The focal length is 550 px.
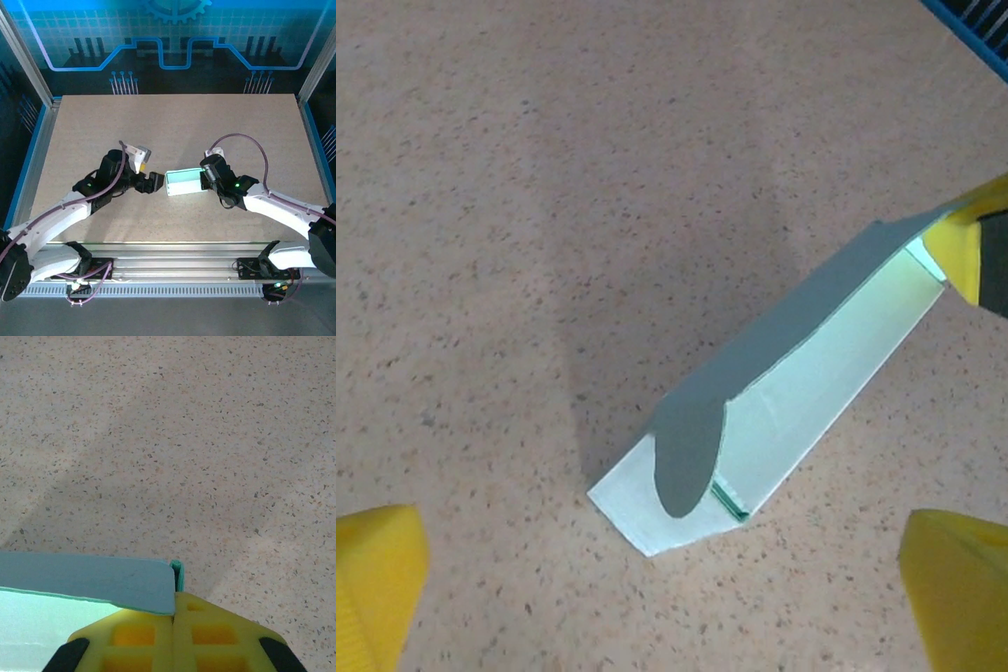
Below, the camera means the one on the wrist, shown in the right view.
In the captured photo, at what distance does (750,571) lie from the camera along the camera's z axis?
25.9 cm

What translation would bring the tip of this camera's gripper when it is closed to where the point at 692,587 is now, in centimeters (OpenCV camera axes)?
(1.1, 8.0, 15.4)

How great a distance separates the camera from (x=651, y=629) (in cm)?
23.4

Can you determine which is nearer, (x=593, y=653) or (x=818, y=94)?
(x=593, y=653)

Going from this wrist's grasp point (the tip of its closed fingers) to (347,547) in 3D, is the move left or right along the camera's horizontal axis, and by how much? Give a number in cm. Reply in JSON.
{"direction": "left", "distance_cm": 4.2}

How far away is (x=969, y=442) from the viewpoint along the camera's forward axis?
1.108 ft

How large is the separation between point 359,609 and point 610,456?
0.193 meters

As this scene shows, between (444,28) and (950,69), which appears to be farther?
(950,69)

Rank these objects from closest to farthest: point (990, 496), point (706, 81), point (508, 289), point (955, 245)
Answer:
point (955, 245) < point (508, 289) < point (990, 496) < point (706, 81)

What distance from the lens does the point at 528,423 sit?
0.258 meters

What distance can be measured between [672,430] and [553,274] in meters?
0.166

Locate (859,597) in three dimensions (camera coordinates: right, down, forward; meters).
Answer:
(0.092, 0.129, 0.270)

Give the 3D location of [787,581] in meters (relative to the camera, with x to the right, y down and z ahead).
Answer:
(0.055, 0.118, 0.262)

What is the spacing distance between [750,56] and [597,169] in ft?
0.666

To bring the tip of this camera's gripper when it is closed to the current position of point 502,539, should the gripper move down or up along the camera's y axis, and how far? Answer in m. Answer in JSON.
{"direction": "down", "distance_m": 0.054}

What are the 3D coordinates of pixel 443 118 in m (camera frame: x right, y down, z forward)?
(-0.140, -0.133, 0.326)

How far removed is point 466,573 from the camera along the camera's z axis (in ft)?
0.727

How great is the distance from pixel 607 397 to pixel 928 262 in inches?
6.28

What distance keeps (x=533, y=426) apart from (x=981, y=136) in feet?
1.620

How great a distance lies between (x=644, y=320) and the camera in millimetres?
305

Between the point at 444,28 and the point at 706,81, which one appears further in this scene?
the point at 706,81

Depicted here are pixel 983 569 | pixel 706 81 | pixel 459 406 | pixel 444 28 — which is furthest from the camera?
pixel 706 81

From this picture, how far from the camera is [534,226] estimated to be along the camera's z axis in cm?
31.1

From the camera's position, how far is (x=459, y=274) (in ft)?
0.926

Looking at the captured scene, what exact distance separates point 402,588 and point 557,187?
27.8cm

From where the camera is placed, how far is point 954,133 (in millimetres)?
499

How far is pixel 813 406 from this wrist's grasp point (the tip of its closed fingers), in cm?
10.8
